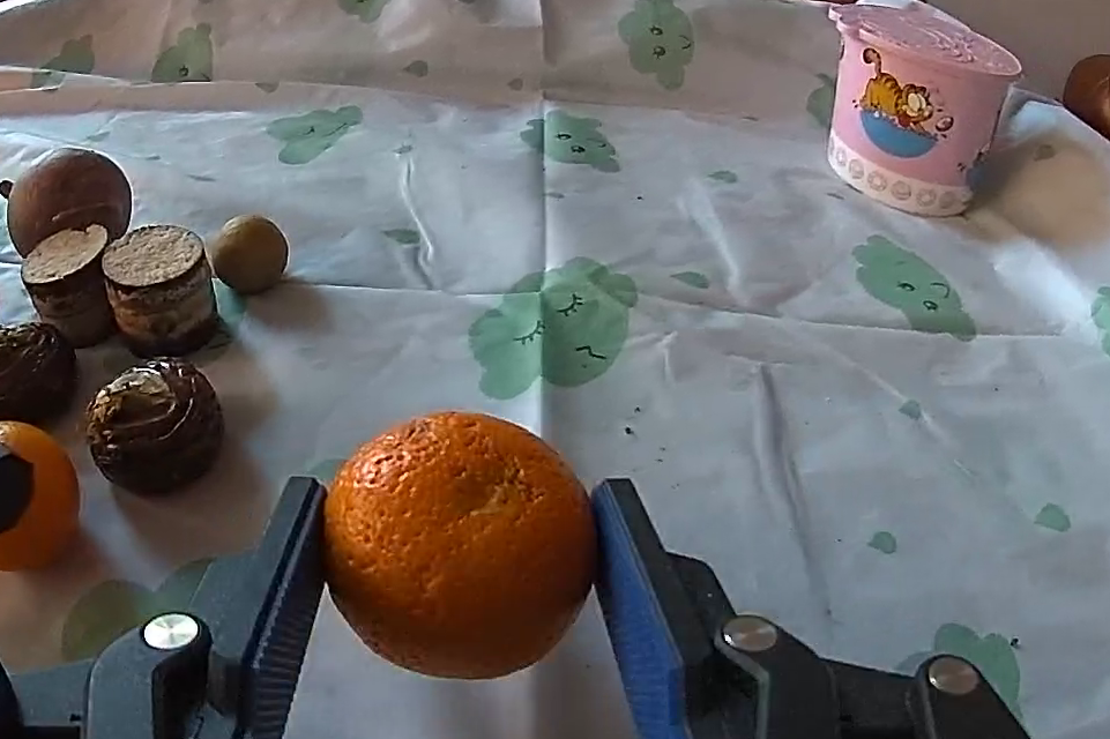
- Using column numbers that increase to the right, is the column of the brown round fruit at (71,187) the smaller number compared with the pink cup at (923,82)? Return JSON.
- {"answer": "yes"}
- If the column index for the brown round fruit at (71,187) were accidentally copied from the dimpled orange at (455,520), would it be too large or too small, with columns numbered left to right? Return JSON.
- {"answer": "too large"}
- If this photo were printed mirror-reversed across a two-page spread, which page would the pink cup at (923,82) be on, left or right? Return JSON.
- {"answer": "left"}
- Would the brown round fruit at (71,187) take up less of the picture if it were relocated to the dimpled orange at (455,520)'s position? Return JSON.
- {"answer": "no"}
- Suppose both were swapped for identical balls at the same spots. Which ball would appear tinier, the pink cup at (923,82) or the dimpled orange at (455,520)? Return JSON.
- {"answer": "the pink cup"}
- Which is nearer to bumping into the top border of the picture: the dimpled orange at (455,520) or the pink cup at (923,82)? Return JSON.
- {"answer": "the pink cup"}
